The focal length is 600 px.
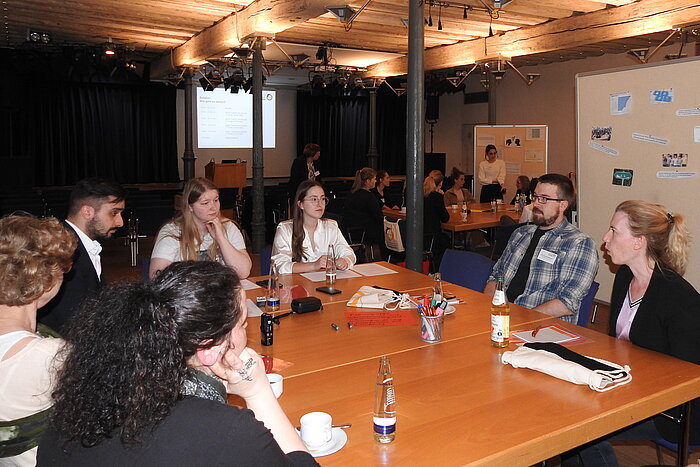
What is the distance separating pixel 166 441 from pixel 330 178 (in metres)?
16.8

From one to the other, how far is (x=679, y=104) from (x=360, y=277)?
2612 millimetres

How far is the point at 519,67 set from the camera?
44.1 ft

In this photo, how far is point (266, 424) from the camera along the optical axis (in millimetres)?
1537

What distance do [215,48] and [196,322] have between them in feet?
25.6

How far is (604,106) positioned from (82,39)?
8614 mm

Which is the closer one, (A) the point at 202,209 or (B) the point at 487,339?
(B) the point at 487,339

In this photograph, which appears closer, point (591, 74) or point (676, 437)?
point (676, 437)

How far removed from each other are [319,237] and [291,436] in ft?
9.50

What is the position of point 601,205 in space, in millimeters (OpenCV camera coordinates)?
(2068, -230, 4934)

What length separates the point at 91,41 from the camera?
33.5 ft

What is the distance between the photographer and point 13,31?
9.48 meters

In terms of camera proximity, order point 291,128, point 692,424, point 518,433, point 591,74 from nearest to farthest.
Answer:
point 518,433 < point 692,424 < point 591,74 < point 291,128

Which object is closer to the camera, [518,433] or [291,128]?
[518,433]

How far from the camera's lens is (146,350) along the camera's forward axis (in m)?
1.18

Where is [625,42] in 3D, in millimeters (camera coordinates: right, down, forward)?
(4297, -2979, 9359)

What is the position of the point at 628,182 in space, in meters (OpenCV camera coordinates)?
(2.18, -0.40, 4.69)

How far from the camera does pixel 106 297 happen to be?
1.26 m

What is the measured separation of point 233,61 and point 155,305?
968cm

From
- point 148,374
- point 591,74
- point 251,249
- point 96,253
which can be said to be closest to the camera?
point 148,374

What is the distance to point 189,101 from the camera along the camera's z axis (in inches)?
472

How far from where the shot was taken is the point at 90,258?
3.11 metres

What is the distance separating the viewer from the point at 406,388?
2096 mm
